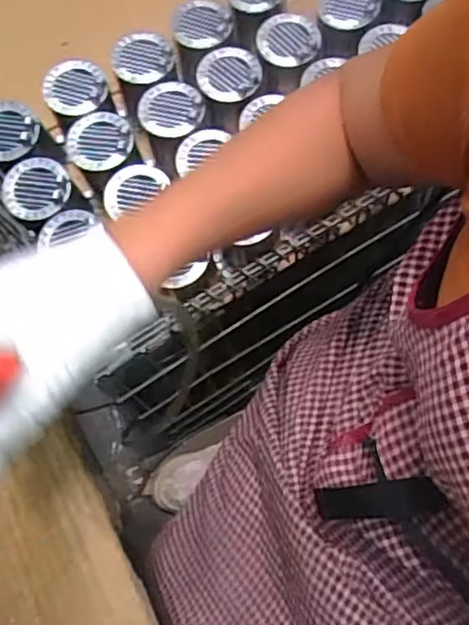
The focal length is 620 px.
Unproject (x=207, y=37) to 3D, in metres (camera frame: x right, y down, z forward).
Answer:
(-0.037, -0.377, 0.836)

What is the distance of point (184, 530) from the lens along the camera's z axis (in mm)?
619

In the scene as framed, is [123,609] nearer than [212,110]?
Yes

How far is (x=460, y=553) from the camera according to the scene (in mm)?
403

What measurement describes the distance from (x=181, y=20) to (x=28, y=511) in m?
0.690

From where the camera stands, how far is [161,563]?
2.057 ft

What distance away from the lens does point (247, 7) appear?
0.824 m

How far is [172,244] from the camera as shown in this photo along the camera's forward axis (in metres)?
0.348

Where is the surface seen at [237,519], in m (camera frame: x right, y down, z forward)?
(0.003, 0.189, 0.570)

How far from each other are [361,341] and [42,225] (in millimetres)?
467

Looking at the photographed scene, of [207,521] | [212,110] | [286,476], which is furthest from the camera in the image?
[212,110]

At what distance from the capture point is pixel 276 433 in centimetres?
53.5

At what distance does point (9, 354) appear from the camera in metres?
0.314

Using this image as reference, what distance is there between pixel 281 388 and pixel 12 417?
29.3 centimetres

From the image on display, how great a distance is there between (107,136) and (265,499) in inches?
20.38

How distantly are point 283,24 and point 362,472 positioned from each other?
0.623 meters

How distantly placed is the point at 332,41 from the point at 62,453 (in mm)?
645

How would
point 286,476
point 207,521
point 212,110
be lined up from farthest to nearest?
point 212,110 → point 207,521 → point 286,476

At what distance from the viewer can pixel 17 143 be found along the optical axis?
821mm

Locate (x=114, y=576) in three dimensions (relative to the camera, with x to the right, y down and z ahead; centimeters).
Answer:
(-7.7, 16.9, 40.8)

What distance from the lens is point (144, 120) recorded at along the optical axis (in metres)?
0.812

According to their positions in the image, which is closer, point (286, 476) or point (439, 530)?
point (439, 530)
